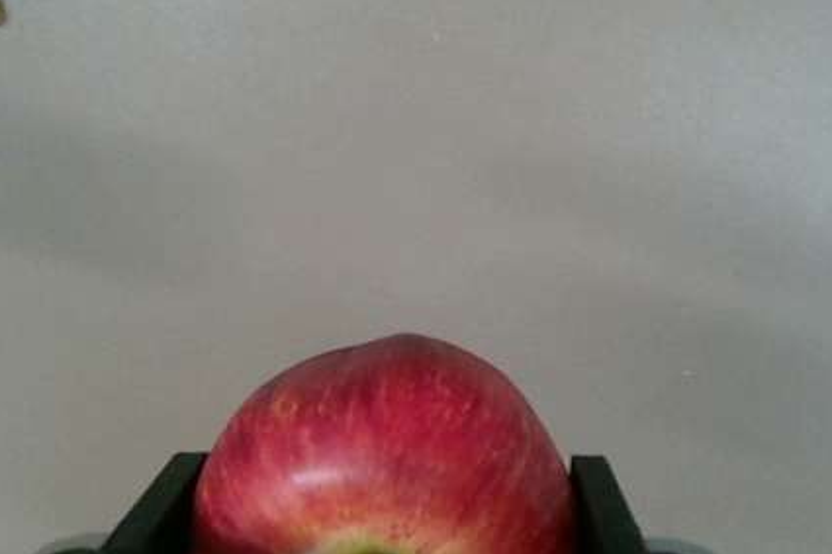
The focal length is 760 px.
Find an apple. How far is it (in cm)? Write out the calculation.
Pixel: (384, 511)
Edges: (194, 508), (572, 508)
Size in the image = 572 - 194 = 378 px
Real size ≈ 6.7 cm
Distance from the camera = focal length · real size / size in the image = 760 · 6.7 / 378 = 13.5 cm
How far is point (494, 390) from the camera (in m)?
0.140
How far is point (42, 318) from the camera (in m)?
0.436
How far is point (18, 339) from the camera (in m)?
0.439
